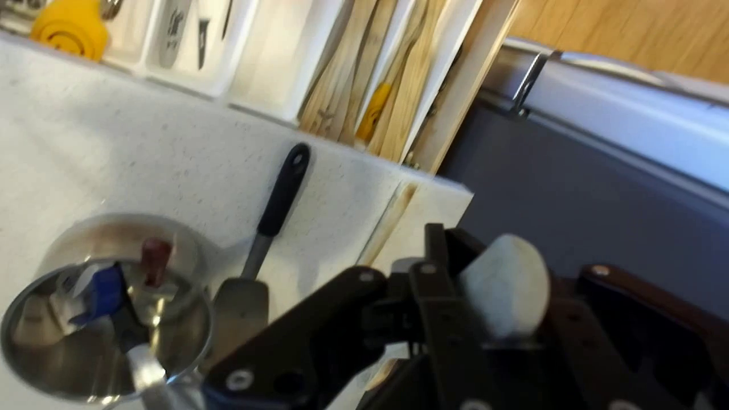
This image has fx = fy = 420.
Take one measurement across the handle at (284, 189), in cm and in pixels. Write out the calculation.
Real span ≈ 12.3 cm
Edge pixels: (266, 236), (304, 143)
Span in the image = sqrt((304 - 266)^2 + (236 - 143)^2) = 100 px
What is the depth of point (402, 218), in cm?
57.3
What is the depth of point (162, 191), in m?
0.448
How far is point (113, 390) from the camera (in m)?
0.423
